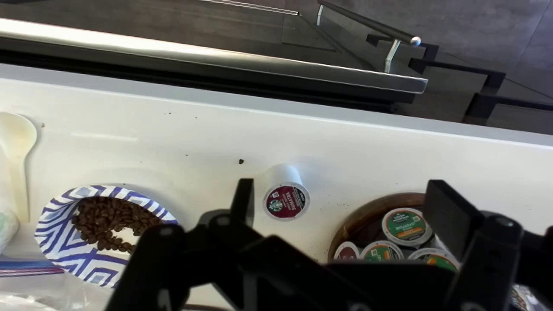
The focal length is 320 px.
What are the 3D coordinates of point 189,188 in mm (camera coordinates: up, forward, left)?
(-37, 358, 101)

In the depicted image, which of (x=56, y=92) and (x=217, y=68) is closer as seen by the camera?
(x=56, y=92)

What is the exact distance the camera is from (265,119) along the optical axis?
32.1 cm

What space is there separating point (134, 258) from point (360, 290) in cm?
6.5

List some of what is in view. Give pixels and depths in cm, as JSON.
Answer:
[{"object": "coffee pod", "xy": [287, 200], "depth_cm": 32.0}]

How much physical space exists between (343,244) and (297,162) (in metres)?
0.118

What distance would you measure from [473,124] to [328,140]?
0.695 feet

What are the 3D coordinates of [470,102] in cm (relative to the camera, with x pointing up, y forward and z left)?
(8.4, 49.4, -29.8)

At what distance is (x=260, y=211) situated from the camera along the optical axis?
38.1cm

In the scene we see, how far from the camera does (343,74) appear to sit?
356 mm

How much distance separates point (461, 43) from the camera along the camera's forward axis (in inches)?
45.28

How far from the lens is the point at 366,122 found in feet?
1.101

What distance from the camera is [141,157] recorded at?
1.093ft

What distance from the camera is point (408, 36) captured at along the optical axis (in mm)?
388

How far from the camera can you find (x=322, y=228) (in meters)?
0.402

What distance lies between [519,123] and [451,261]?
0.929ft

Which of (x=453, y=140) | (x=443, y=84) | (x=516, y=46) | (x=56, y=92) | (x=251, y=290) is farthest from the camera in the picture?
(x=516, y=46)

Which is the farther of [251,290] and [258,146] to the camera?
[258,146]
